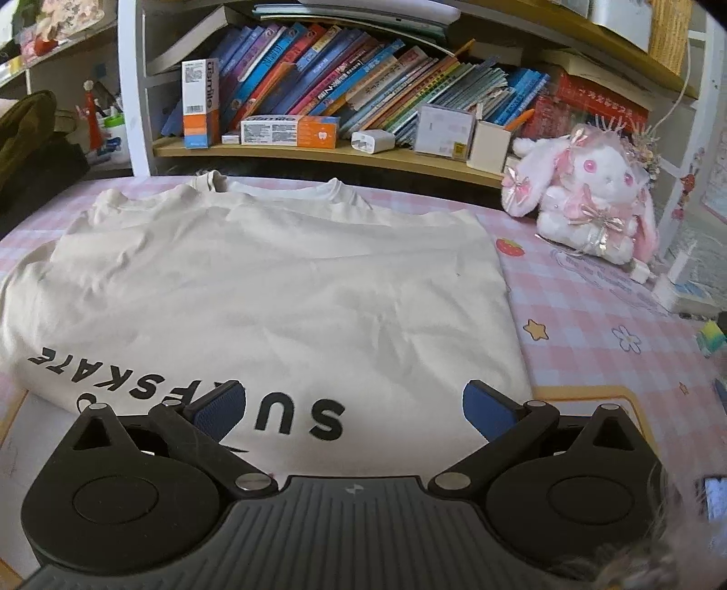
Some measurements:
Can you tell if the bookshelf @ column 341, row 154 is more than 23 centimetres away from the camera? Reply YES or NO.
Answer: YES
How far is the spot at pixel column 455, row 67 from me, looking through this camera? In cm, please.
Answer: ~40.1 centimetres
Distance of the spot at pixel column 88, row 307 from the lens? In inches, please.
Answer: ~9.3 inches
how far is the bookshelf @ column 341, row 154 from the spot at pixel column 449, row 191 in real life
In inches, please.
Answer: ~6.6 inches
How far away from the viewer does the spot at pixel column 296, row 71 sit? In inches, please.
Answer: ~16.7 inches
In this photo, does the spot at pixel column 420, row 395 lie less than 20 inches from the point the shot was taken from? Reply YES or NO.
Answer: YES
